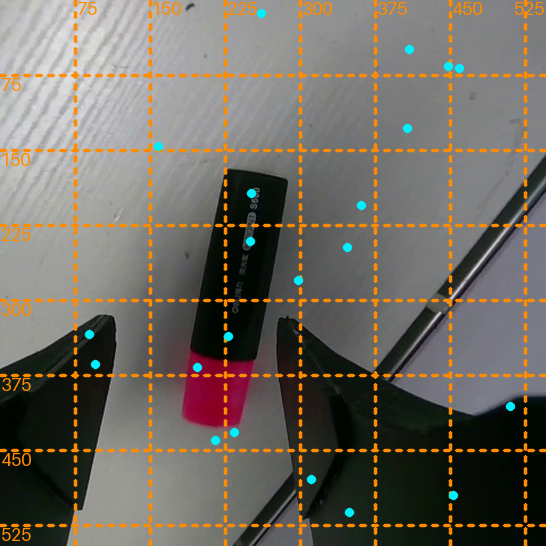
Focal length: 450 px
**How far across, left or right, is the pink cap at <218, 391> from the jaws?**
Right 0.009m

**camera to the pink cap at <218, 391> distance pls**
0.180m

